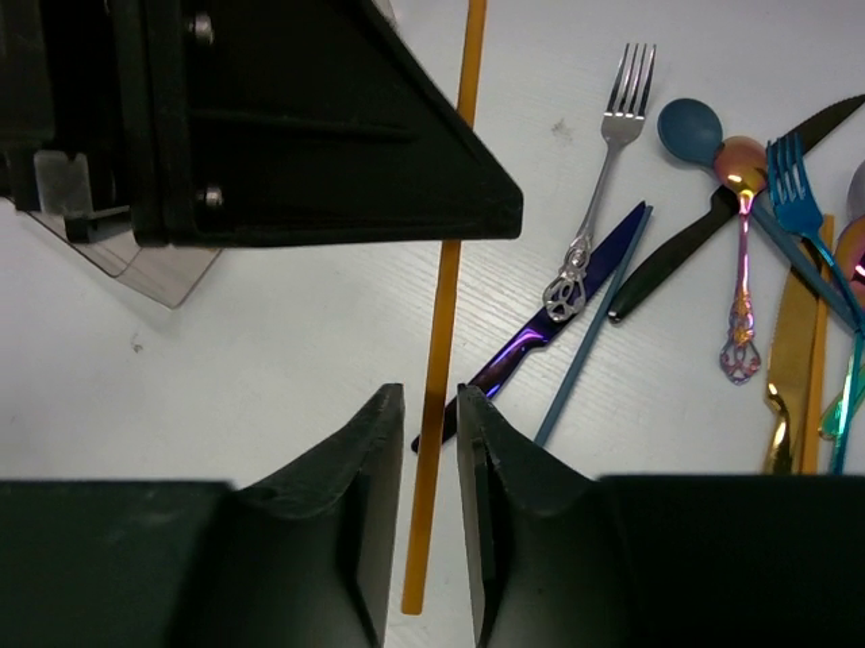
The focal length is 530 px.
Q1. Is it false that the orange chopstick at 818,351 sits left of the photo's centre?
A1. yes

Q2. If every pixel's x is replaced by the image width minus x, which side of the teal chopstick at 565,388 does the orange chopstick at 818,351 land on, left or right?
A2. left

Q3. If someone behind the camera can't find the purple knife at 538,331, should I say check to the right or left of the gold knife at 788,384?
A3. left

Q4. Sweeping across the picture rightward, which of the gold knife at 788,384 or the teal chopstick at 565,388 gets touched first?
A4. the teal chopstick

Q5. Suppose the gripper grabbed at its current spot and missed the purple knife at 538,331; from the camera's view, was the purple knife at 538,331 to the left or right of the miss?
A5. right

